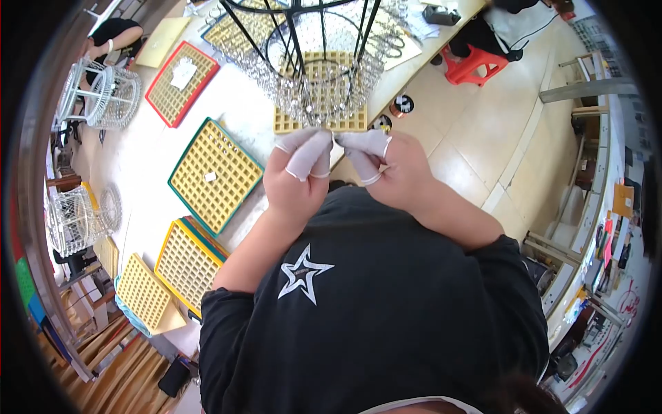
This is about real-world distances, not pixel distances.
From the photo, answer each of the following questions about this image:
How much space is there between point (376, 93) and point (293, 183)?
19.27 inches

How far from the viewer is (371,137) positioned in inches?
7.22

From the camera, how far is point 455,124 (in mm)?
1254

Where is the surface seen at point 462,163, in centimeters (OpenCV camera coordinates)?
(91.7, -32.1, 130.0)

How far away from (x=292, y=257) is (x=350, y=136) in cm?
15.0

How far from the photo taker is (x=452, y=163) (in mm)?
1297

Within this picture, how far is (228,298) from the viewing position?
248mm

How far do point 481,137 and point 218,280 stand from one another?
1.757m

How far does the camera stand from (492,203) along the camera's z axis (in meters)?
1.340

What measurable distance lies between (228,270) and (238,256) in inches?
1.35

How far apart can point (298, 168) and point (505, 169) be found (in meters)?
1.871

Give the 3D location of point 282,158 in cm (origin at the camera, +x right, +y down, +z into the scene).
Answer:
(-4.9, -4.7, 19.2)

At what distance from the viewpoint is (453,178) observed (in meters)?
1.319

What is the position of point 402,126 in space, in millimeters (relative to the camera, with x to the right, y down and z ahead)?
(458, -545, 1293)

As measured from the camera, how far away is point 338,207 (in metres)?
0.354

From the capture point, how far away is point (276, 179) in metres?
0.192

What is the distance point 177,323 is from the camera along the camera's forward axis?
0.606 m

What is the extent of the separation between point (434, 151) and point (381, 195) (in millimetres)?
1293
